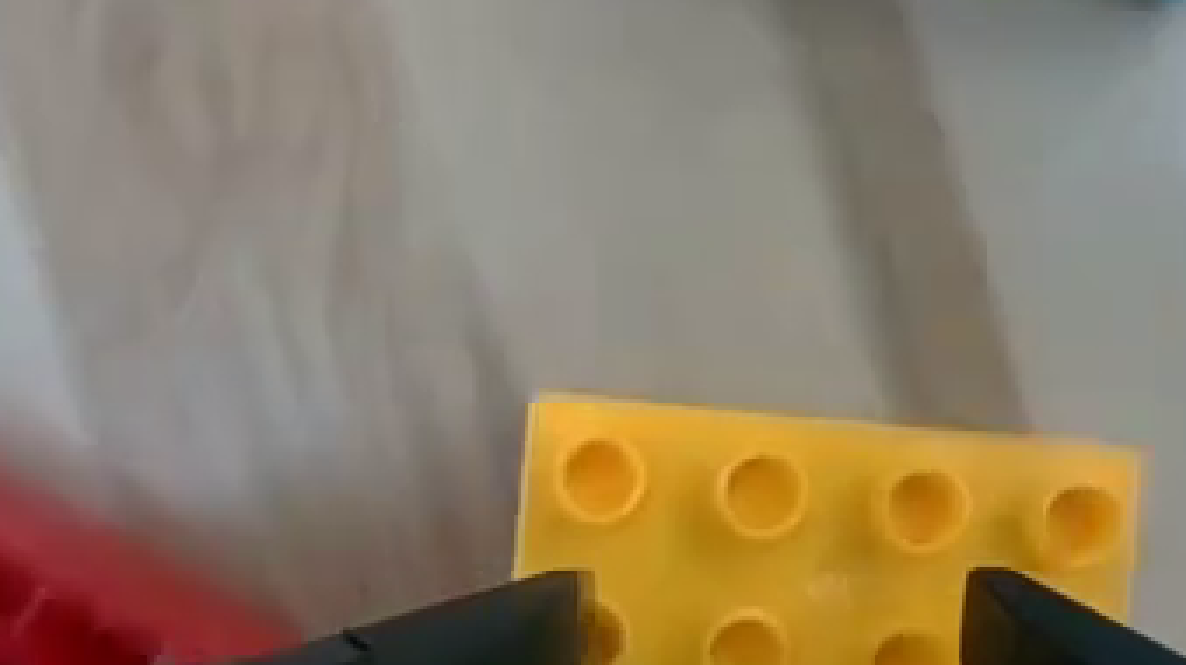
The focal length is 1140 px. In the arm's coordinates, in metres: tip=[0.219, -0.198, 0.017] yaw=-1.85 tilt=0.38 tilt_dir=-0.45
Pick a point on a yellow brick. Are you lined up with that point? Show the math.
Yellow brick: at (823, 565)
Spot straight below the gripper: (762, 620)
Gap right in the image ≈ 0.006 m
Gap up in the image ≈ 0.006 m
Image right, in the arm's axes = (cos(yaw), sin(yaw)) = (cos(-1.85), sin(-1.85)) = (-0.276, -0.961)
Image up, in the arm's axes = (-sin(yaw), cos(yaw)) = (0.961, -0.276)
Move = gap right * image right + gap up * image up = 0.006 * (-0.276, -0.961) + 0.006 * (0.961, -0.276) = (0.004, -0.007) m
New position = tip + move = (0.219, -0.198) + (0.004, -0.007) = (0.223, -0.205) m
Distance to move = sqrt(0.004^2 + (-0.007)^2) = 0.008 m
Lined up (within 0.02 m)? 0.008 < 0.02, so yes
